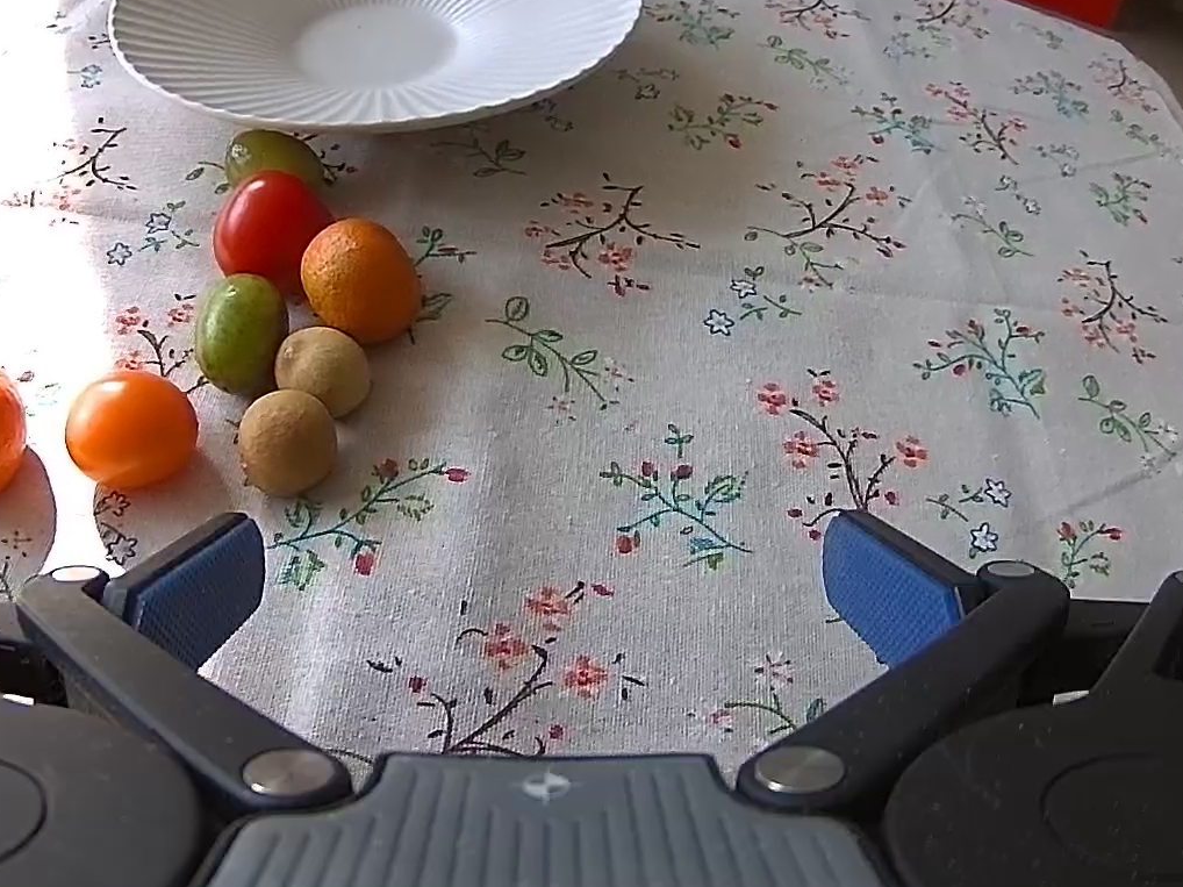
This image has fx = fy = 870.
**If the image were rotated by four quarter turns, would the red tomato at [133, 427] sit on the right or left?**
left

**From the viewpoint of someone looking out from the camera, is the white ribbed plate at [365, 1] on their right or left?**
left

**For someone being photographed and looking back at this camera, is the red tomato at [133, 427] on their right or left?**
right

